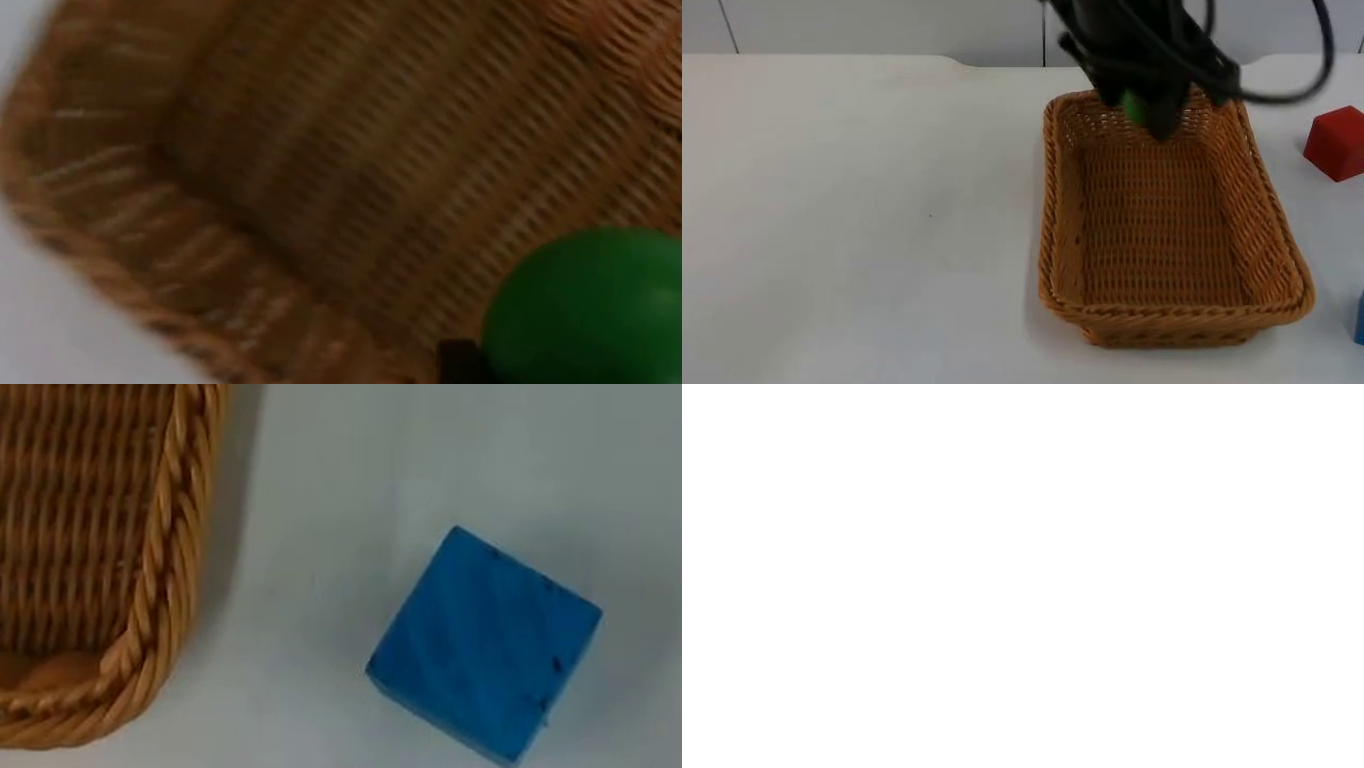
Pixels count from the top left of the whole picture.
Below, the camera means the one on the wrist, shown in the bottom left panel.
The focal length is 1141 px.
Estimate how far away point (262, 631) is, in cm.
37.3
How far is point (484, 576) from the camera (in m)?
0.324
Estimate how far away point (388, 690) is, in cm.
32.2
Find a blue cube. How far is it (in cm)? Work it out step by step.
Location: (485, 648)
Edge pixels: (436, 725), (529, 569)
Size in the image = √((529 - 436)² + (725 - 569)²) = 182 px
Physical size ≈ 5.1 cm
Depth = focal length · physical size / size in the image = 1141 · 5.1 / 182 = 32.0 cm
